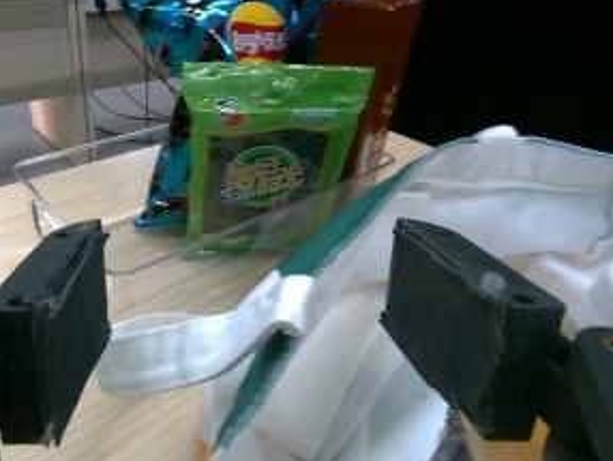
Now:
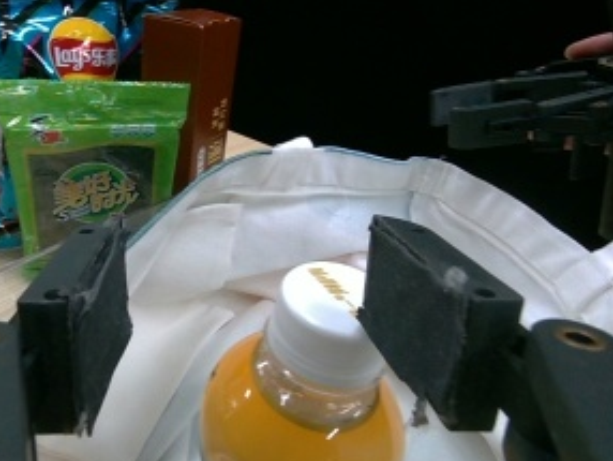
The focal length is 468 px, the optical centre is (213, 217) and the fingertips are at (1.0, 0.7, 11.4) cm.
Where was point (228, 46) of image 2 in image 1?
[408, 29]
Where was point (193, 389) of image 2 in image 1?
[371, 378]
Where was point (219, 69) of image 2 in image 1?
[396, 54]
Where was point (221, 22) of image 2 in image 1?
[407, 4]
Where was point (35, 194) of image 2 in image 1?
[208, 175]
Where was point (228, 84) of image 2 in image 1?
[400, 70]
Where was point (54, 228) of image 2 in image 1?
[218, 209]
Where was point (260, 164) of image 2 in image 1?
[463, 152]
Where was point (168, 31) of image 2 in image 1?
[352, 13]
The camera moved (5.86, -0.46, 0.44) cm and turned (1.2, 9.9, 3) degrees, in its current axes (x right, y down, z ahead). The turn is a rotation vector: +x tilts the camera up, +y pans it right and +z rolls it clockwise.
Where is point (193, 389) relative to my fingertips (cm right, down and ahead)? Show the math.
In image 1: (371, 378)
Lens distortion: small
Corrected for the turn = (371, 378) rotated by (-1.2, -9.9, -3) degrees = (294, 376)
Shift in x = 294 - 193 = 101 px
Pixels from centre = 294 - 213 = 81 px
Depth = (focal length × move right - pixels from centre × move ahead) / shift = (468 × 5.86 - 81 × 0.44) / 101 = (2742.48 - 35.64) / 101 = 2706.84 / 101 = 26.8 cm
Right of the camera = (x - centre x) × depth / focal length = (193 - 213) × 26.8 / 468 = -1.1 cm
Down from the camera = (y - centre y) × depth / focal length = (389 - 217) × 26.8 / 468 = 9.8 cm
From the fingertips = (right, down, depth) - fingertips = (-1.1, 9.8, 26.8) - (1.0, 0.7, 11.4) = (-2.1, 9.1, 15.4) cm
Would the fingertips close on that exact spot? no
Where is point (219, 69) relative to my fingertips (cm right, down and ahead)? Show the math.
In image 1: (396, 54)
Lens distortion: small
Corrected for the turn = (396, 54) rotated by (-1.2, -9.9, -3) degrees = (299, 66)
Shift in x = 299 - 219 = 80 px
Pixels from centre = 299 - 213 = 86 px
Depth = (focal length × move right - pixels from centre × move ahead) / shift = (468 × 5.86 - 86 × 0.44) / 80 = (2742.48 - 37.84) / 80 = 2704.64 / 80 = 33.8 cm
Right of the camera = (x - centre x) × depth / focal length = (219 - 213) × 33.8 / 468 = 0.4 cm
Down from the camera = (y - centre y) × depth / focal length = (69 - 217) × 33.8 / 468 = -10.7 cm
From the fingertips = (right, down, depth) - fingertips = (0.4, -10.7, 33.8) - (1.0, 0.7, 11.4) = (-0.6, -11.4, 22.4) cm
Would the fingertips close on that exact spot? no
